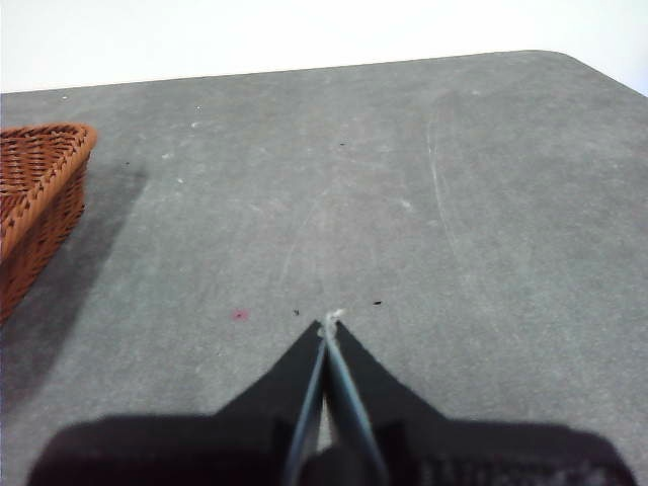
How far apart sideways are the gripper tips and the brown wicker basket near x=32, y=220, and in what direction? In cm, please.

18.7 left

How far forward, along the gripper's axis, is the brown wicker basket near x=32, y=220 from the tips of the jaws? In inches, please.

6.2

